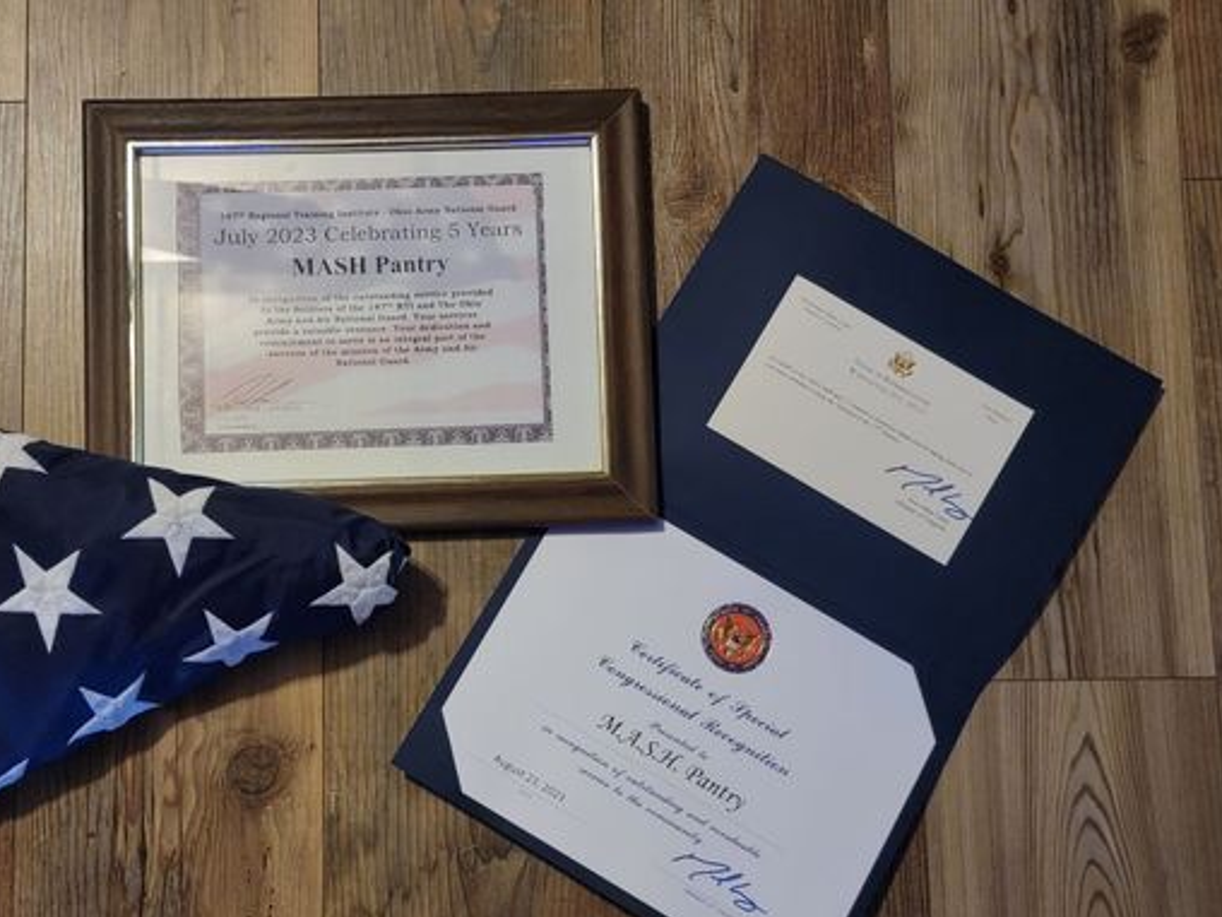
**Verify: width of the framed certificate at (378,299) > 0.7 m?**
nope

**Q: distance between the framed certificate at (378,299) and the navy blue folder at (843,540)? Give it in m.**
Looks like 0.32 m.

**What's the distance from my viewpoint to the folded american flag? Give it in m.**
Around 1.22 m.

